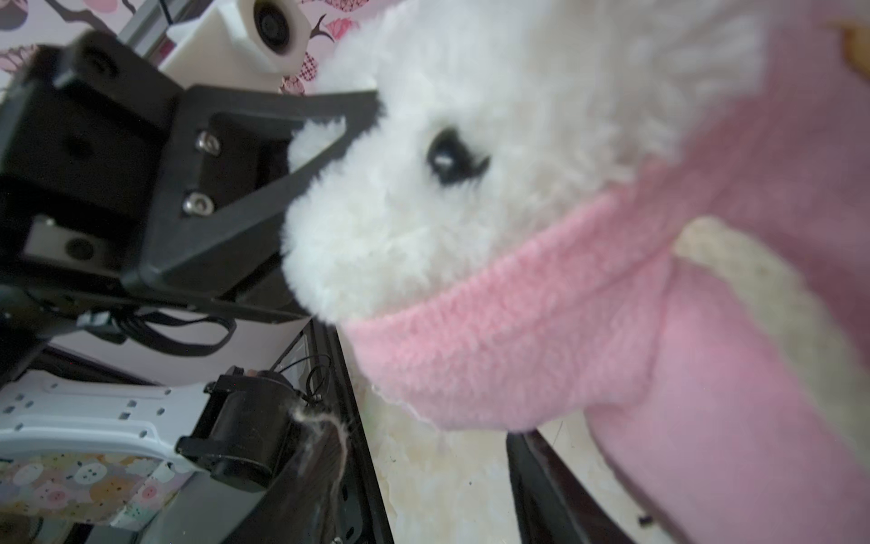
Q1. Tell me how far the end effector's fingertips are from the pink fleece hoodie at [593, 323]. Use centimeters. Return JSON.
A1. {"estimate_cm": 6.3}

